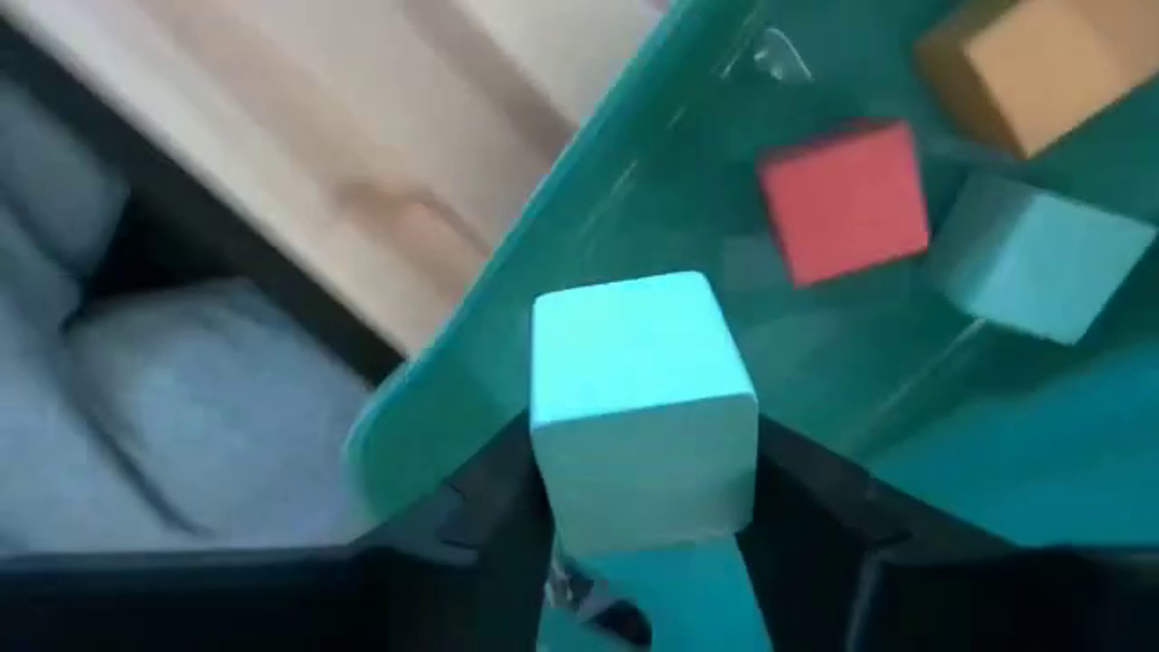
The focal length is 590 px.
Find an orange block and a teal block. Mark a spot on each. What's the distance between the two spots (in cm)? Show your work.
Orange block: at (1027, 62), depth ≈ 11.3 cm
Teal block: at (641, 386), depth ≈ 7.5 cm
Gap in the image plane ≈ 9.8 cm
Depth gap = 11.3 - 7.5 = 3.8 cm
Total distance = sqrt(gap in the image plane^2 + depth gap^2) = sqrt(9.8^2 + 3.8^2) = 10.5 cm
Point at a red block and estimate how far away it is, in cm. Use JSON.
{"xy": [839, 182], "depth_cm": 12.4}
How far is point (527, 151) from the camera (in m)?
0.165
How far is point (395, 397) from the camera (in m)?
0.124
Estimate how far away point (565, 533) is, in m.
0.083
